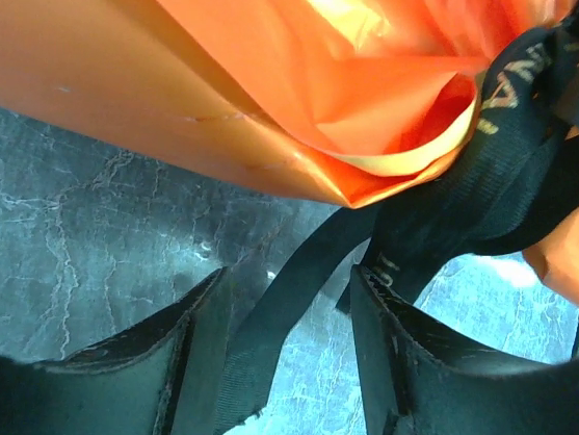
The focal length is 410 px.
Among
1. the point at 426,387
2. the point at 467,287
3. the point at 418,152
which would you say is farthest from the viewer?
the point at 467,287

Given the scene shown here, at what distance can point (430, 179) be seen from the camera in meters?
0.099

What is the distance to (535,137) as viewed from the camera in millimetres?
93

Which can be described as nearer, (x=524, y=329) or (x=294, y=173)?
(x=294, y=173)

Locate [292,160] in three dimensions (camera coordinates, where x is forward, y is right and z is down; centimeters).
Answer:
(8.8, 0.1, -1.2)

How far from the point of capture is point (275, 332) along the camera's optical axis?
18.5 centimetres

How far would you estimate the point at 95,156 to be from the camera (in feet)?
0.537

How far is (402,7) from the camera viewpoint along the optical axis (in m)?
0.124

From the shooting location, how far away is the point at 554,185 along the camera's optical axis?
9.9 cm

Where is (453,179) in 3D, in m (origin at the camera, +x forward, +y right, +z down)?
(0.098, 0.040, -0.009)

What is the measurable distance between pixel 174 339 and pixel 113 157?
0.108m

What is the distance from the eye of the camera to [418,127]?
94 millimetres

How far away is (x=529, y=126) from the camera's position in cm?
9.2

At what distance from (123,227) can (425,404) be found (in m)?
0.137

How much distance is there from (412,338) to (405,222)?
43 millimetres

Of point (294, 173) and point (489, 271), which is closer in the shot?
point (294, 173)

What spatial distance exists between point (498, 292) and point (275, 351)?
0.517 ft

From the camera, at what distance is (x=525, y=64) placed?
9.2 cm

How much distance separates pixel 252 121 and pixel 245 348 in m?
0.122

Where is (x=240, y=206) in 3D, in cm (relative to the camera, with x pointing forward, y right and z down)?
(18.8, -2.2, -0.5)

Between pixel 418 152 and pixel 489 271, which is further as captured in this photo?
pixel 489 271

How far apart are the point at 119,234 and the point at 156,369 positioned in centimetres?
10.7

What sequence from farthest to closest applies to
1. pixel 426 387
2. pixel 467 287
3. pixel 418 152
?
pixel 467 287
pixel 418 152
pixel 426 387
